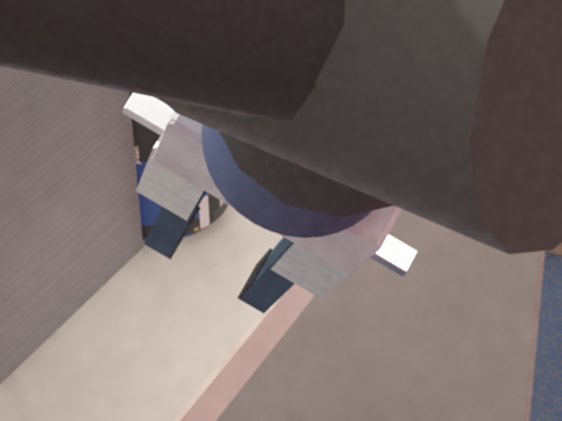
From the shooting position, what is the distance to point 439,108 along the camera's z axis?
0.920 feet

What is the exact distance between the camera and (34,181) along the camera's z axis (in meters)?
0.67

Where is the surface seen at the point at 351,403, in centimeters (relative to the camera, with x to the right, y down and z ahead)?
(6.8, 18.5, 139.6)

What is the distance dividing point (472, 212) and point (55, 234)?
428mm

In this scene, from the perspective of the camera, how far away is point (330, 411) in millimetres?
1415

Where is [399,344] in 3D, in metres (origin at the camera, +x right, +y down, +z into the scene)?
(0.108, 0.123, 1.331)

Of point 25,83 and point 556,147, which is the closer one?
point 556,147

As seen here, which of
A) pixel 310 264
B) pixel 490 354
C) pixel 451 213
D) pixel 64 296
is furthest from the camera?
pixel 490 354

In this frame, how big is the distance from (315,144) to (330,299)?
103.3cm

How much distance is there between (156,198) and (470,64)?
27.2 centimetres

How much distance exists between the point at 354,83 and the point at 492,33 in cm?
3.4

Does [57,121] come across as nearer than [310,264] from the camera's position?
No

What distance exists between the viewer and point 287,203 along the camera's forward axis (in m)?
0.39

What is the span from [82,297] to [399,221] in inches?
22.35

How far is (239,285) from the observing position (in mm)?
745

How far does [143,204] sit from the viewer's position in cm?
76.1

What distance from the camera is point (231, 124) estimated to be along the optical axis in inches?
13.36

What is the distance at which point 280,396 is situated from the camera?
4.710 feet

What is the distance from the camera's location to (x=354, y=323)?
1.34m

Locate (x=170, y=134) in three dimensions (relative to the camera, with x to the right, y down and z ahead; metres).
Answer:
(-0.034, -0.023, 0.445)

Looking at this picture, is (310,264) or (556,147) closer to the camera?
(556,147)

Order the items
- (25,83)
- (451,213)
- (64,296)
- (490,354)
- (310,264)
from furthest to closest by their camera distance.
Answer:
(490,354) > (64,296) > (25,83) > (310,264) > (451,213)
